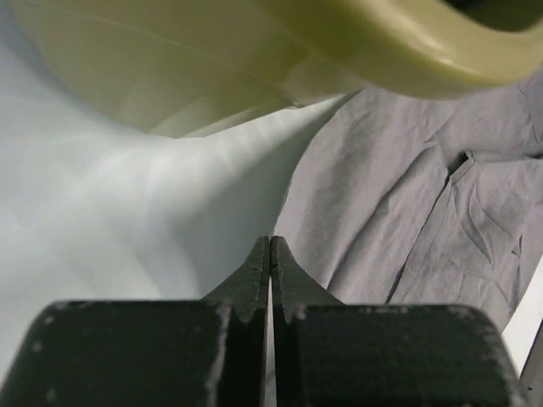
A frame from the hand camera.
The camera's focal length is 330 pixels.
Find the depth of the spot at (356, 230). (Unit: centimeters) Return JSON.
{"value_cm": 26.3}
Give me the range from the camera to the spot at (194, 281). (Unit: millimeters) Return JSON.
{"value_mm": 196}
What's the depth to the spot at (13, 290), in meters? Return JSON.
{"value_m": 0.149}
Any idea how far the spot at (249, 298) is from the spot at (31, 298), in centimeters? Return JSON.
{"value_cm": 13.2}
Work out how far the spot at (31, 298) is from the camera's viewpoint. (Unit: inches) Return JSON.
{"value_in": 6.0}
